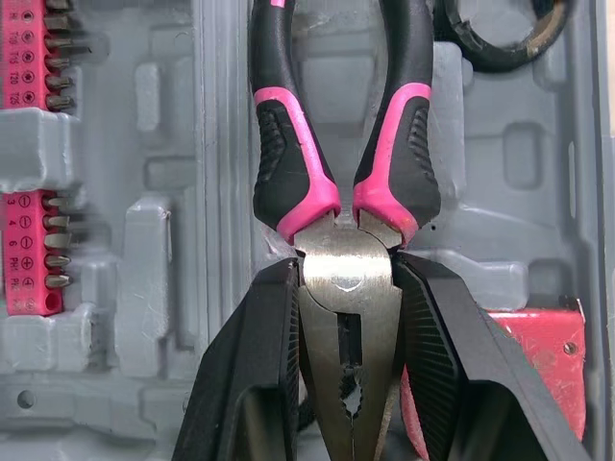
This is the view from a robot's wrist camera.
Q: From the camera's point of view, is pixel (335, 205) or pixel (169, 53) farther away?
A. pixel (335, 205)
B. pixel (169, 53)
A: B.
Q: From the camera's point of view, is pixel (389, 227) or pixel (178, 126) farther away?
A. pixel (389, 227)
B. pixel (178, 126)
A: B.
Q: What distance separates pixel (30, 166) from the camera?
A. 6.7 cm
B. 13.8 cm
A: B.
